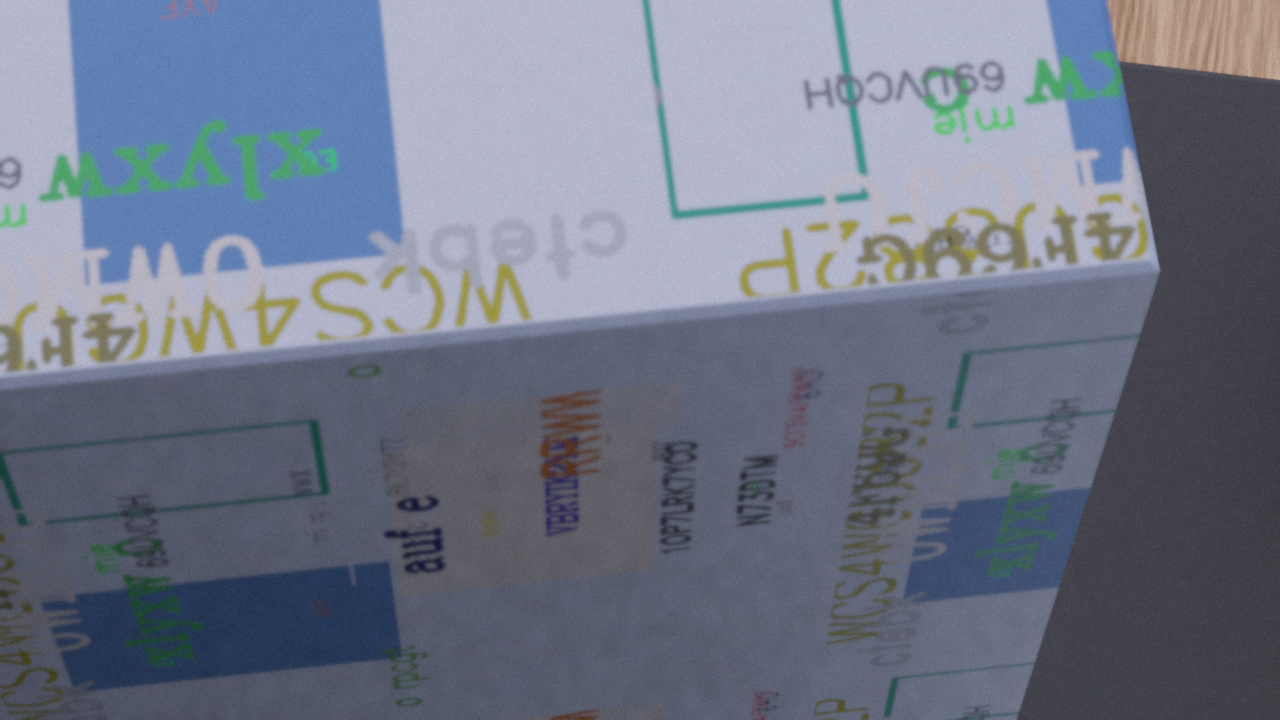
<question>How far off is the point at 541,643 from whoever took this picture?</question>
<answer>36.7 cm</answer>
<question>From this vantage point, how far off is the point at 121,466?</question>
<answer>31.6 cm</answer>
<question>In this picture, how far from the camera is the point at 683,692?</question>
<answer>38.6 cm</answer>
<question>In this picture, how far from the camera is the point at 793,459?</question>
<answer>33.2 cm</answer>
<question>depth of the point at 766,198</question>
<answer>30.6 cm</answer>
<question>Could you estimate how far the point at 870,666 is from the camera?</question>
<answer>38.5 cm</answer>
